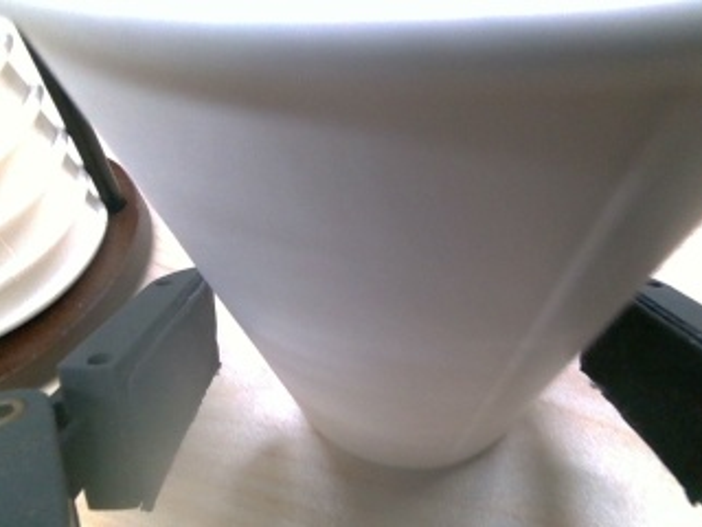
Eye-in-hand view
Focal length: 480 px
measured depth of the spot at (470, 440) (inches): 4
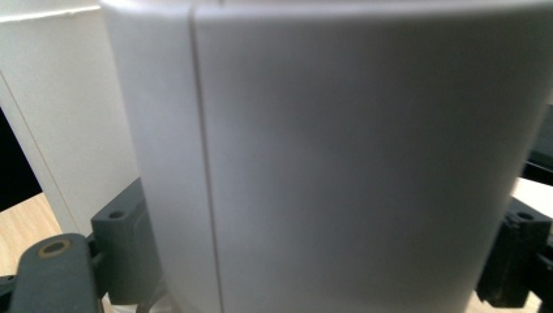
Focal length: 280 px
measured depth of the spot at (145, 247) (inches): 3
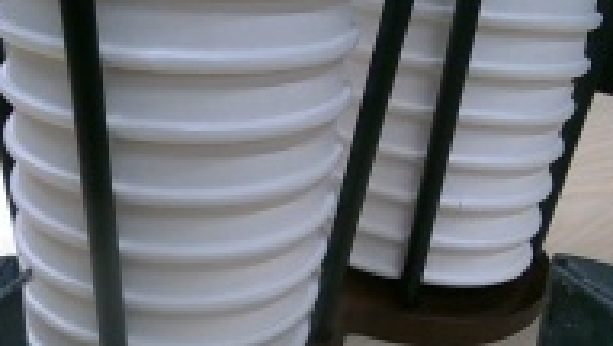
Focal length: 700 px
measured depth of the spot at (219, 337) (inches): 7
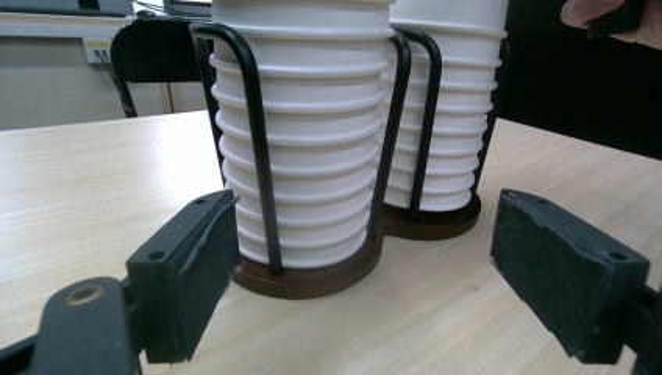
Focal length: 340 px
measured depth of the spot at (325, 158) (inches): 6
